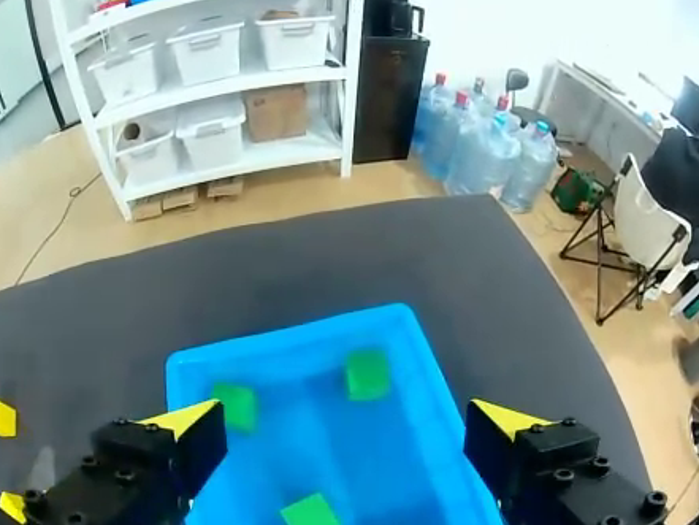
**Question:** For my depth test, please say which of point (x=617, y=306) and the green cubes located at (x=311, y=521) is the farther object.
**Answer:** point (x=617, y=306)

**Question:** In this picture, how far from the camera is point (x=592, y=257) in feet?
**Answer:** 4.5 feet

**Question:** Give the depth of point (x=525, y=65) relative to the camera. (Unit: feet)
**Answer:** 5.3 feet

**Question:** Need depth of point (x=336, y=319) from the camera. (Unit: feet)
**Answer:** 0.7 feet

